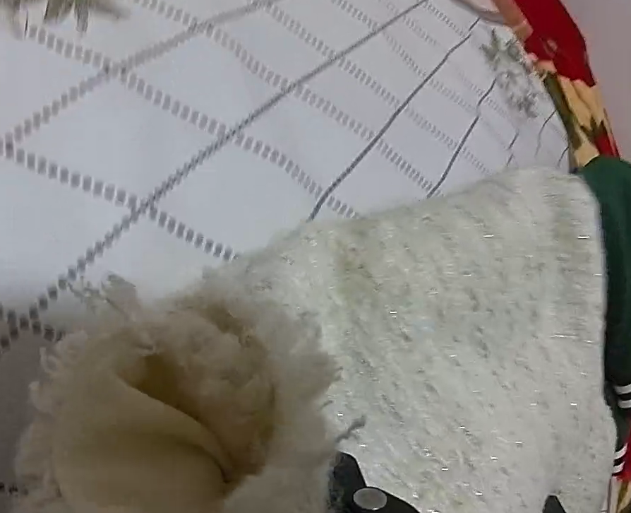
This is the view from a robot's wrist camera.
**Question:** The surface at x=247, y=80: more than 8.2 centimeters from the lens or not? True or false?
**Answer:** True.

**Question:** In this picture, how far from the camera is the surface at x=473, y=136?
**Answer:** Approx. 31.7 centimeters.

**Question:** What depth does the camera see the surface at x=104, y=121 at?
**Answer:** Approx. 14.7 centimeters.

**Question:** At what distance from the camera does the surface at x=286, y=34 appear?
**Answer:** Approx. 22.2 centimeters.

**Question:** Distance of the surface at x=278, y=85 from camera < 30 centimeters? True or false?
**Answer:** True.

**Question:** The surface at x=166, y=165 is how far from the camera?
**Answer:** Approx. 15.8 centimeters.

